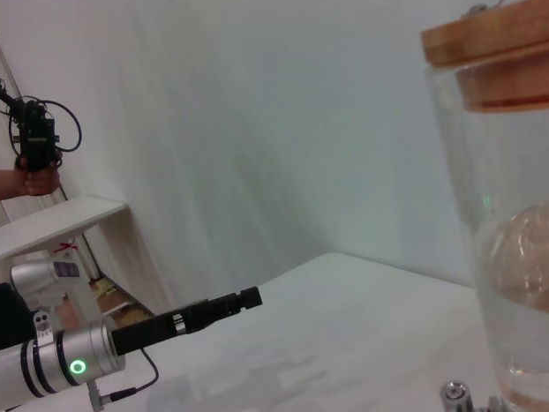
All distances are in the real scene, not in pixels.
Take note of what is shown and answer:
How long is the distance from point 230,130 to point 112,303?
2421mm

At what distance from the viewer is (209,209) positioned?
1436mm

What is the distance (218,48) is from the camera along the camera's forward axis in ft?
3.48

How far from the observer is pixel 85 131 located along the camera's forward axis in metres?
2.29

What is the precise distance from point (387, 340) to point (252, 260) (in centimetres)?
70.3

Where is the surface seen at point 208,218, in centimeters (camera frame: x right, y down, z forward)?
(-18.1, 3.4, 146.9)

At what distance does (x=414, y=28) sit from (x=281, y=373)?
17.41 inches

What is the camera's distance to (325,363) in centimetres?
63.5

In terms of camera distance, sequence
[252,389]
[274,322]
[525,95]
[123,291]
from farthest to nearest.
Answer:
1. [123,291]
2. [274,322]
3. [252,389]
4. [525,95]

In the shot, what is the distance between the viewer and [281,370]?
64.7cm

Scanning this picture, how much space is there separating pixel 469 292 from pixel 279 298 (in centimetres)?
28.9

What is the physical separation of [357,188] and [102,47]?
1135 millimetres

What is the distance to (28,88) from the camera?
3003 mm

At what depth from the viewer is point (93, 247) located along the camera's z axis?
3470mm

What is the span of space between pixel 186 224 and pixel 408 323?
1.07 metres

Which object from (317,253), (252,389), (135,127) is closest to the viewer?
(252,389)

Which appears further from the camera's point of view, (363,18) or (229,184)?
(229,184)

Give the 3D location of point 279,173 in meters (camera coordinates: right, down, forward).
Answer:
(0.010, -0.064, 1.045)

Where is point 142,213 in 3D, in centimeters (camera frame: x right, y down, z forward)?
(-49.9, 2.7, 203.6)

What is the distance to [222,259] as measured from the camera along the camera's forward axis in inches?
59.10

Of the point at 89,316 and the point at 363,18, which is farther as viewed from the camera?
the point at 89,316

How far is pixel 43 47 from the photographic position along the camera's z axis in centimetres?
230.6
